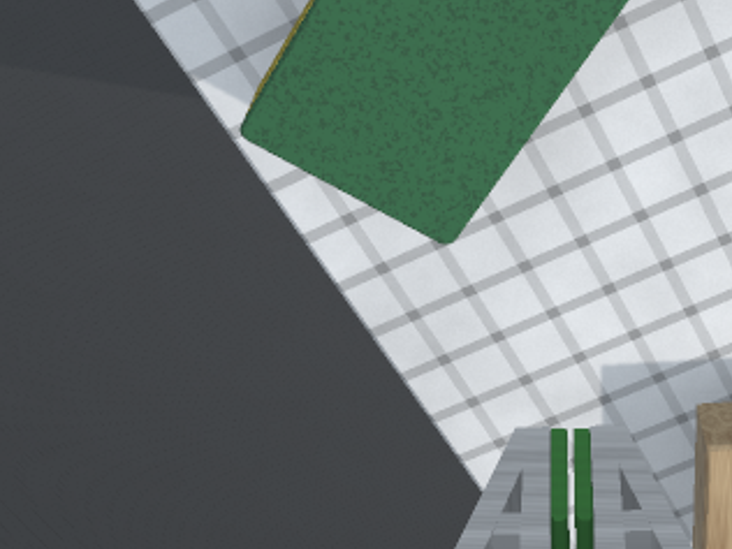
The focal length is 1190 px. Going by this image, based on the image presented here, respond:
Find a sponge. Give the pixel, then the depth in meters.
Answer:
[448, 22], 0.319 meters

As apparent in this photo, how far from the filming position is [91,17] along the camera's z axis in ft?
4.178

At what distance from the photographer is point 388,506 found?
5.264 feet

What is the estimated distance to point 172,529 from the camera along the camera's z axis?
65.20 inches

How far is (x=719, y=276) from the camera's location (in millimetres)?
388

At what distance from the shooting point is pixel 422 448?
1.546 m

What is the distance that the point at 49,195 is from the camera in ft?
4.573

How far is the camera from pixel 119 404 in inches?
60.92
